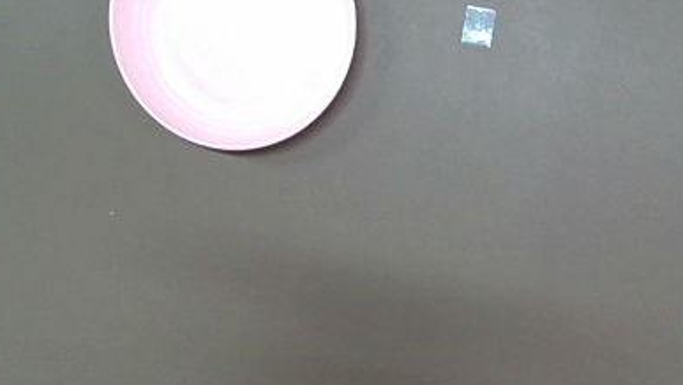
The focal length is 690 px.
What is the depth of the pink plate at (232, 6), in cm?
55.8
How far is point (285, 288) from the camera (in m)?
0.587
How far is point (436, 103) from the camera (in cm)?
56.2
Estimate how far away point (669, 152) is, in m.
0.559
